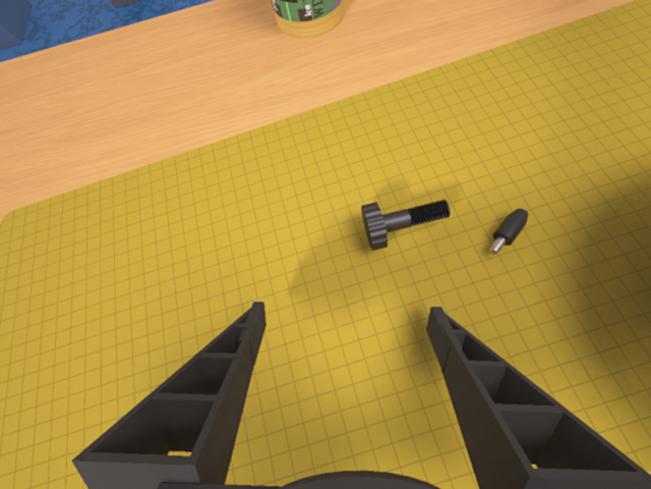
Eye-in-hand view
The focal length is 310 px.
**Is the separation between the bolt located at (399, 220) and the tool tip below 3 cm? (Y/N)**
N

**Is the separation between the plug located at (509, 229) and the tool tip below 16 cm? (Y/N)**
Y

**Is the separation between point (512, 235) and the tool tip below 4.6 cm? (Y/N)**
N

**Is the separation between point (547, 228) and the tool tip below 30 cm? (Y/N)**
Y

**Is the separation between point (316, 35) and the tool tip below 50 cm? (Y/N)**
Y

